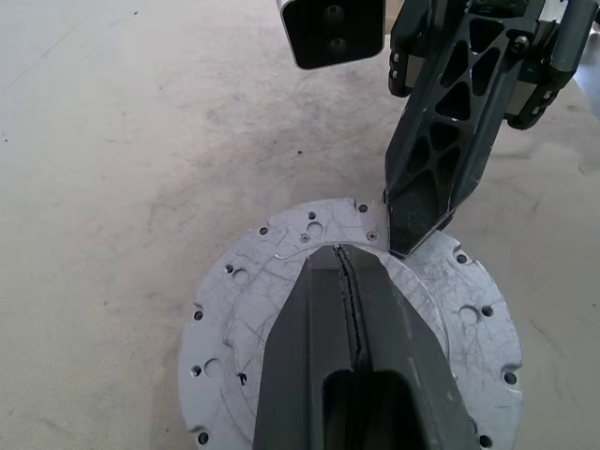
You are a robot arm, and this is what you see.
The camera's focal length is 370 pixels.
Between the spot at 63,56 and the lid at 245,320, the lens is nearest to the lid at 245,320.
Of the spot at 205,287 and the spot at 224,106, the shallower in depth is the spot at 205,287.
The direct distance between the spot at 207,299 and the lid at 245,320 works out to 1.8 cm.
